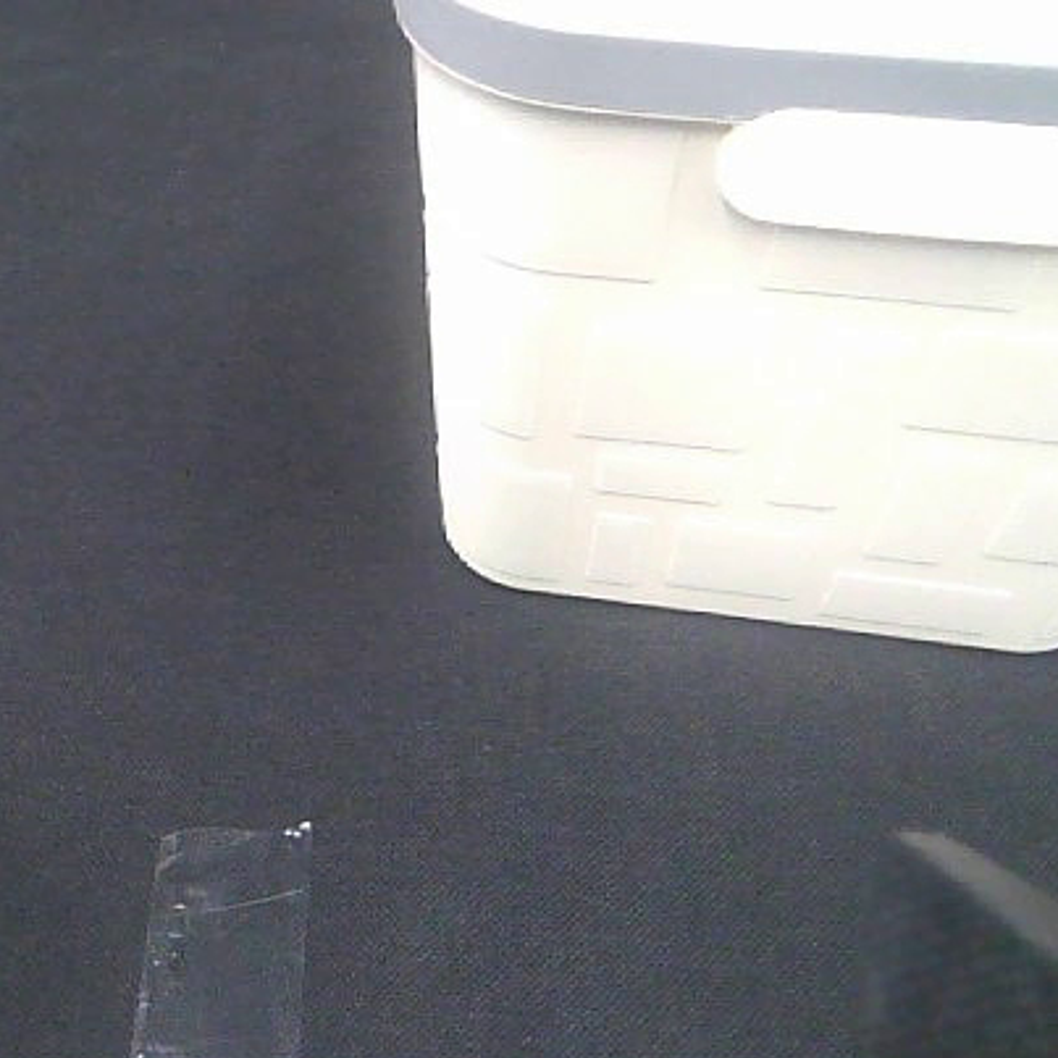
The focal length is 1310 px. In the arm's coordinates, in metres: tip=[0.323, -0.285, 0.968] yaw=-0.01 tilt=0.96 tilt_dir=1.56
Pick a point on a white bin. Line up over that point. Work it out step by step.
White bin: at (802, 368)
Spot straight below the gripper: below the image
Offset right in the image ≈ 0.113 m
Offset up in the image ≈ 0.183 m
Image right, in the arm's axes = (cos(yaw), sin(yaw)) = (cos(-0.01), sin(-0.01)) = (1.000, -0.010)
Image up, in the arm's axes = (-sin(yaw), cos(yaw)) = (0.010, 1.000)
Move = offset right × image right + offset up × image up = 0.113 × (1.000, -0.010) + 0.183 × (0.010, 1.000) = (0.115, 0.182) m
Target = tip + move = (0.323, -0.285) + (0.115, 0.182) = (0.438, -0.103) m
Distance to move = √(0.115² + 0.182²) = 0.215 m
Lined up to begin with (within 0.02 m)? 0.215 ≥ 0.02, so no
